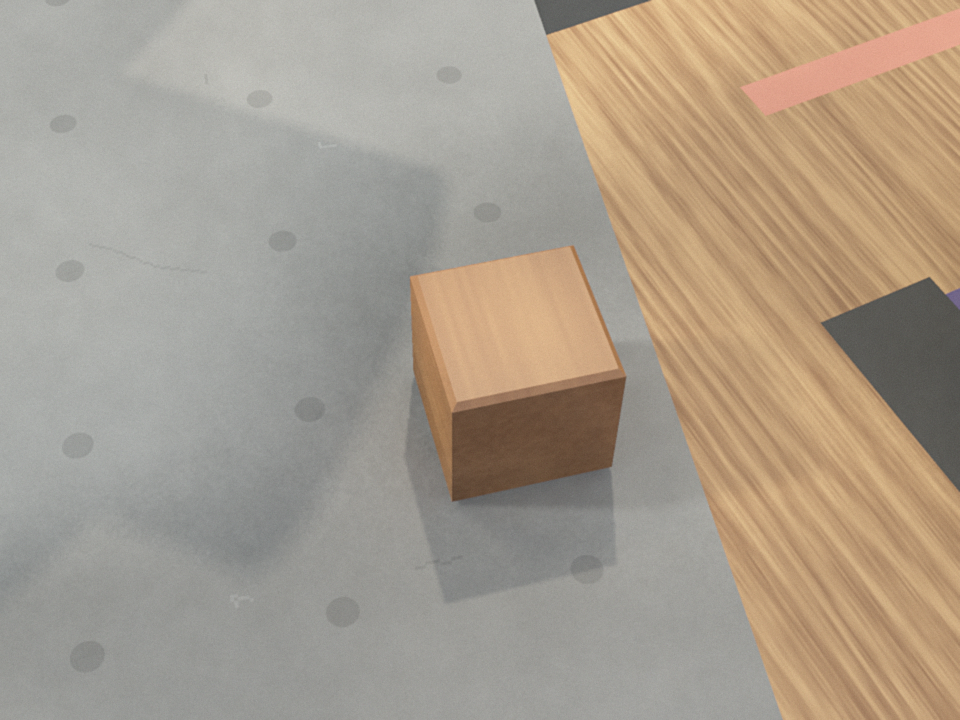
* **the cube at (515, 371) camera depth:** 279 mm.
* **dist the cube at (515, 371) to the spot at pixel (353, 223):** 86 mm.
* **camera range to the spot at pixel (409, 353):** 325 mm.
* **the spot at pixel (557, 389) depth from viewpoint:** 278 mm.
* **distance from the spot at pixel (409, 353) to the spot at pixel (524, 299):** 44 mm.
